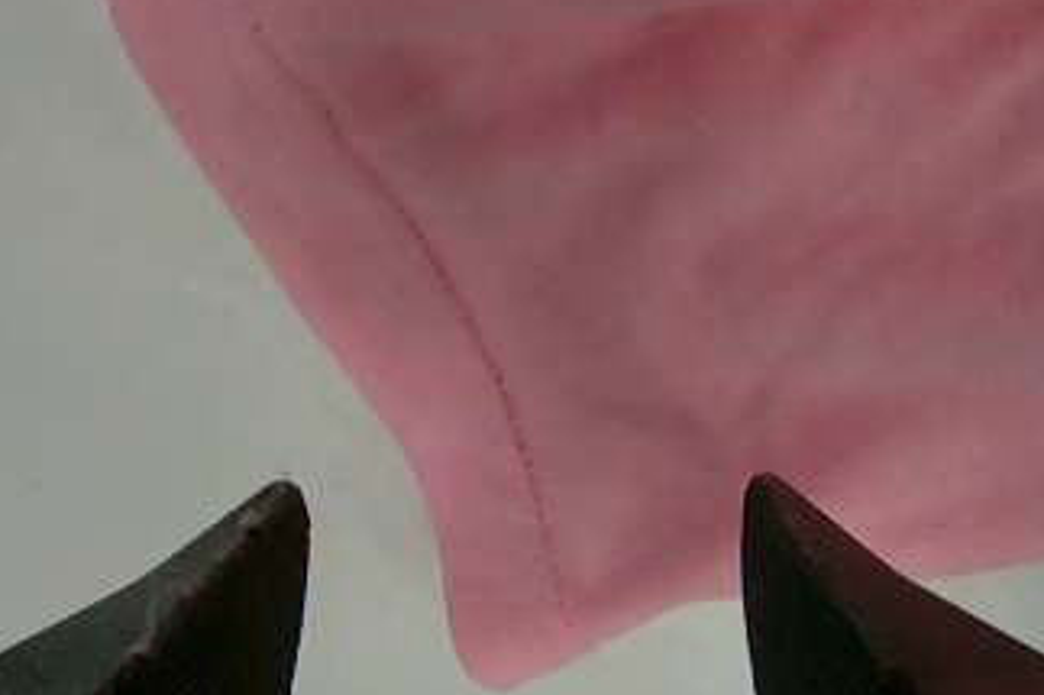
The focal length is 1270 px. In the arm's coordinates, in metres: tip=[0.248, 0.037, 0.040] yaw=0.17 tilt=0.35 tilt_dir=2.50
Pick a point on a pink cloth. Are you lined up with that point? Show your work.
Pink cloth: pixel (913, 43)
Going straight down, the gripper lands at: (557, 380)
Gap right in the image ≈ 0.037 m
Gap up in the image ≈ 0.050 m
Image right, in the arm's axes = (cos(yaw), sin(yaw)) = (cos(0.17), sin(0.17)) = (0.986, 0.169)
Image up, in the arm's axes = (-sin(yaw), cos(yaw)) = (-0.169, 0.986)
Move = gap right * image right + gap up * image up = 0.037 * (0.986, 0.169) + 0.050 * (-0.169, 0.986) = (0.028, 0.056) m
Target = tip + move = (0.248, 0.037) + (0.028, 0.056) = (0.276, 0.093) m
Length of the move = sqrt(0.028^2 + 0.056^2) = 0.063 m
Lined up (within 0.02 m)? 0.063 >= 0.02, so no
